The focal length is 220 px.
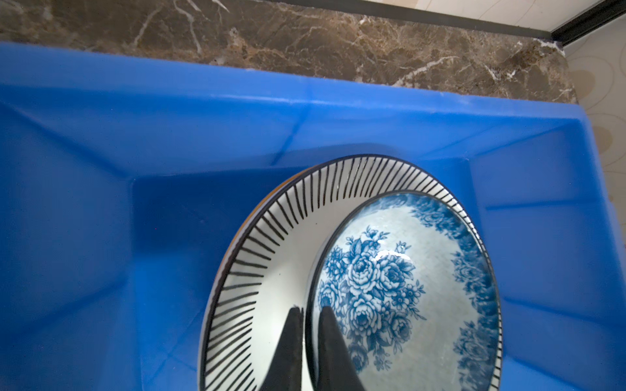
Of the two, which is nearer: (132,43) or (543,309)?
(132,43)

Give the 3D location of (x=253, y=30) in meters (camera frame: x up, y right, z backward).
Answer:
(0.135, -0.050, -0.192)

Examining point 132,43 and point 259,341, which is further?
point 132,43

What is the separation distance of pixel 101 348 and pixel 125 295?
0.030 meters

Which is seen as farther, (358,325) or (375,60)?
(375,60)

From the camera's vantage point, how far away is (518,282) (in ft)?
0.750

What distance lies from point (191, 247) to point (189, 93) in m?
0.107

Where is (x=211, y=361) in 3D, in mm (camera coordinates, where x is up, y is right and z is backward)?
(-69, -44, -97)

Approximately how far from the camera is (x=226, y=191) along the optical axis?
0.528ft

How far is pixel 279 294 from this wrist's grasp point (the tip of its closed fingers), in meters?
0.045

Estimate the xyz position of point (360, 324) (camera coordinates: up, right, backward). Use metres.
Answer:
(-0.082, 0.034, -0.149)

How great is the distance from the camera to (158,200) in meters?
0.145

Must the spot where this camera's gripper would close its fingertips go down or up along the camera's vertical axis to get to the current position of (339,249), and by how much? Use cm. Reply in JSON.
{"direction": "up", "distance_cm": 1.8}

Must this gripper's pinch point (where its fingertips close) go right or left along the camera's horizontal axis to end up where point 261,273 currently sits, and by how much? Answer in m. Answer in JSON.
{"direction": "left", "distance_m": 0.027}

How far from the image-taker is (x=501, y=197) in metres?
0.235

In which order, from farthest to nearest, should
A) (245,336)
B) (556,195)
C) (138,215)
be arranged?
(556,195)
(138,215)
(245,336)

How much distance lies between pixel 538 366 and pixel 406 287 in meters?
0.200

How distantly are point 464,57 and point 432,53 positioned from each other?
0.062 meters

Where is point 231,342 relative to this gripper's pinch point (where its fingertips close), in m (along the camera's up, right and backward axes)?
(-0.018, -0.039, -0.016)

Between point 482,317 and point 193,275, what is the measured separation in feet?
0.594

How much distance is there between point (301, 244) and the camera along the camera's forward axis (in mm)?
144

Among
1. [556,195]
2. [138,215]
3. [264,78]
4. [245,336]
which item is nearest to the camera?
[264,78]

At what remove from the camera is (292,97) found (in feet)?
0.286

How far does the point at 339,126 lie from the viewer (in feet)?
0.377

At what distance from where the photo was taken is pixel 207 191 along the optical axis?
157 mm

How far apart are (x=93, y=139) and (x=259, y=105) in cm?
7.0

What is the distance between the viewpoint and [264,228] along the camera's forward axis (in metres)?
0.116
